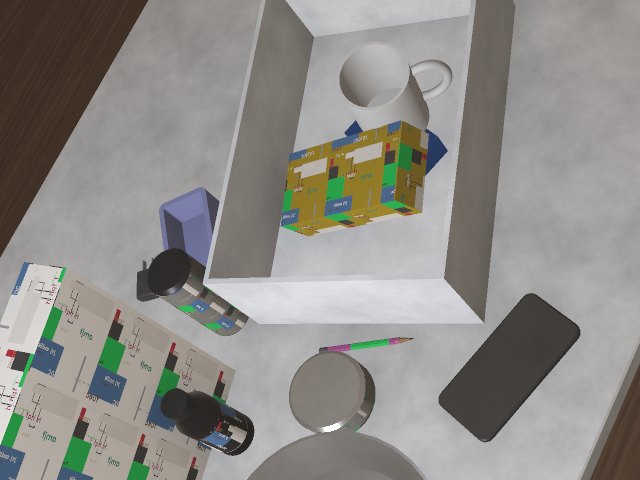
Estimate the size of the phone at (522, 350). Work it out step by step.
Physical size ≈ 14.3 cm
Endpoints: (460, 423), (557, 310)
Size in the image = √((557 - 460)² + (423 - 310)²) = 149 px
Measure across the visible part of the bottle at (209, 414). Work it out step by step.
Physical size ≈ 4.4 cm
Endpoints: (196, 440), (217, 400)
Size in the image = √((217 - 196)² + (440 - 400)²) = 45 px
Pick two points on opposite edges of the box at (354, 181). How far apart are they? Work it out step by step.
Physical size ≈ 9.4 cm
Endpoints: (345, 137), (364, 224)
Size in the image = √((364 - 345)² + (224 - 137)²) = 89 px
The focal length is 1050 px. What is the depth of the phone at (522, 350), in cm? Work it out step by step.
Distance from the camera = focal length · physical size / size in the image = 1050 · 14.3 / 149 = 100.8 cm
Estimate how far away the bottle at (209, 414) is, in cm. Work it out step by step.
Distance from the camera = focal length · physical size / size in the image = 1050 · 4.4 / 45 = 102.7 cm
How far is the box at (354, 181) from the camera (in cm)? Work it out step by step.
Distance from the camera = focal length · physical size / size in the image = 1050 · 9.4 / 89 = 110.9 cm
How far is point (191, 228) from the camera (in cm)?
126.2
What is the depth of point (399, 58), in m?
1.065
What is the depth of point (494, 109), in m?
1.106
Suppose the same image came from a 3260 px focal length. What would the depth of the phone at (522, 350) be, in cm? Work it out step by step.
Distance from the camera = focal length · physical size / size in the image = 3260 · 14.3 / 149 = 312.9 cm
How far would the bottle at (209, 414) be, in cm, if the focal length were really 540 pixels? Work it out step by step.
Distance from the camera = focal length · physical size / size in the image = 540 · 4.4 / 45 = 52.8 cm
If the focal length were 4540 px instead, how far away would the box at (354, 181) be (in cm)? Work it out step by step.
Distance from the camera = focal length · physical size / size in the image = 4540 · 9.4 / 89 = 479.5 cm
